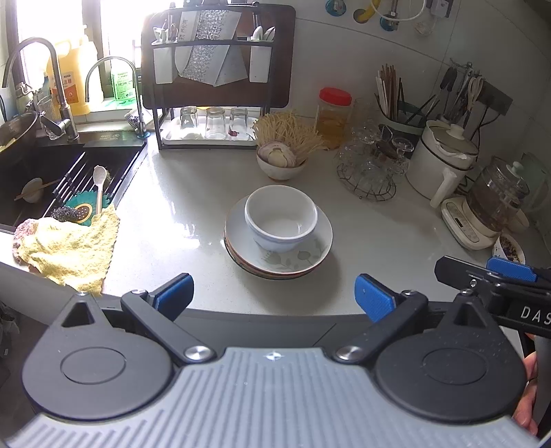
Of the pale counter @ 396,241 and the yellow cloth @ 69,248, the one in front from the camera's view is the yellow cloth.
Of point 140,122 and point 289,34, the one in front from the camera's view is point 289,34.
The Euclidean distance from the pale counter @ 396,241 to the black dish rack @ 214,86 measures 0.556 m.
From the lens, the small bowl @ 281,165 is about 0.541 m away.
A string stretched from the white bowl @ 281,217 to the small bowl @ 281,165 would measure 0.118 m.
